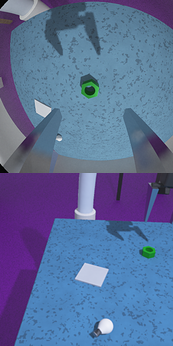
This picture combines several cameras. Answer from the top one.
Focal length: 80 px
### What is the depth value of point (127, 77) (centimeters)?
16.6cm.

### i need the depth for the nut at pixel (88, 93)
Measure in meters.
0.184m.

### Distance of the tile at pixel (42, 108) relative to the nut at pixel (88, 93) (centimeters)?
19.5cm.

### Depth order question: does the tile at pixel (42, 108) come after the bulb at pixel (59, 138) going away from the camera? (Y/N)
N.

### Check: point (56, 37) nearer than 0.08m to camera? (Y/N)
N.

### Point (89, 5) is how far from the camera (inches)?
4.1in.

